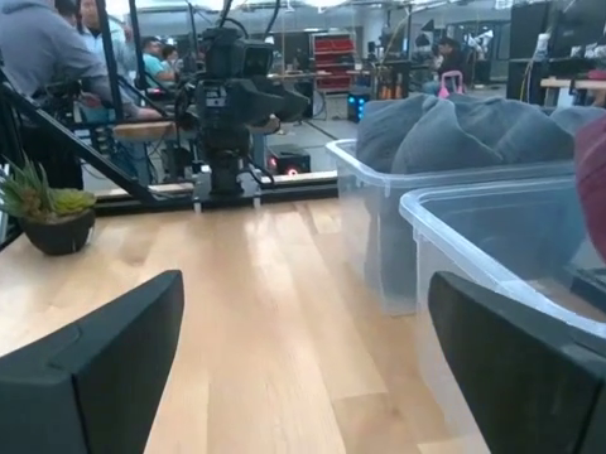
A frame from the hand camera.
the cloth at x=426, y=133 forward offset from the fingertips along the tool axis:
27.4 centimetres.
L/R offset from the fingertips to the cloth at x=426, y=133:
12.4 centimetres right.
